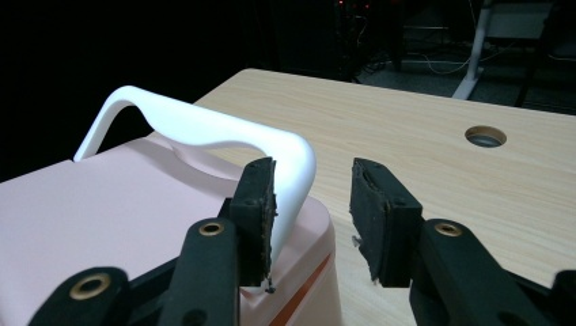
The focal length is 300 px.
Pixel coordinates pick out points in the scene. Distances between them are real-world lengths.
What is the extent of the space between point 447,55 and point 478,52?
1.412 feet

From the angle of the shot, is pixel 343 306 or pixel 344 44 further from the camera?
pixel 344 44

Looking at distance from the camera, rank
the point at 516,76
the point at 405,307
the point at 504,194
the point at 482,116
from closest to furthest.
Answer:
the point at 405,307 < the point at 504,194 < the point at 482,116 < the point at 516,76

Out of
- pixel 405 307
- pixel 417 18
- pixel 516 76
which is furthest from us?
pixel 417 18

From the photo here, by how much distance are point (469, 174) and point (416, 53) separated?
1.847 meters

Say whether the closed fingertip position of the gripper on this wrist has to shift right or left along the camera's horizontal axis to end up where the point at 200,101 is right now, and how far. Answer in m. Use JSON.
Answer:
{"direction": "left", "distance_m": 0.203}

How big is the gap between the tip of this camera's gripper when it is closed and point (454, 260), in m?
0.061

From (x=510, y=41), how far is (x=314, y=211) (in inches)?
80.79

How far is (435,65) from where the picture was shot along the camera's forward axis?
179.2 cm

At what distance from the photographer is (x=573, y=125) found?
1.293ft

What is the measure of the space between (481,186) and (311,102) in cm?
31.5

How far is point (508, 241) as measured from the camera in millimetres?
297

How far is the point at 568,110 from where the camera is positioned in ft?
4.244

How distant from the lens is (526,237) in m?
0.297

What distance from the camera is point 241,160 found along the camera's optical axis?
47.0 cm

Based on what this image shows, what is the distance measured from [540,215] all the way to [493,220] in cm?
4.6

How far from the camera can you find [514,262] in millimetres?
281

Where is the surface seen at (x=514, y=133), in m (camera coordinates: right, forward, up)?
(0.313, 0.405, 0.040)

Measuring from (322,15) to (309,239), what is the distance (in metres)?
1.503

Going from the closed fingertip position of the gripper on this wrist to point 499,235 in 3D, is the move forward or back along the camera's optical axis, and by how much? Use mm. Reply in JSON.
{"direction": "forward", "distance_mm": 190}

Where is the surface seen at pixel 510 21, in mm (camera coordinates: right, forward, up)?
(990, 1303, 630)

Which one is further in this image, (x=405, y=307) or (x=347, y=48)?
(x=347, y=48)

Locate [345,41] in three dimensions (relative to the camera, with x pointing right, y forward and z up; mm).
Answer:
(346, 1753, 721)

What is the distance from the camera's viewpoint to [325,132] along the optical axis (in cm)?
48.6

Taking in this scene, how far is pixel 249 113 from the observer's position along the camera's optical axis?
57.6 cm

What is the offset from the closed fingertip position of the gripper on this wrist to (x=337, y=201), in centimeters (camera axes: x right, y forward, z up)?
(5.5, 26.4, -4.3)

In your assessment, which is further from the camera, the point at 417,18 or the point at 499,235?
the point at 417,18
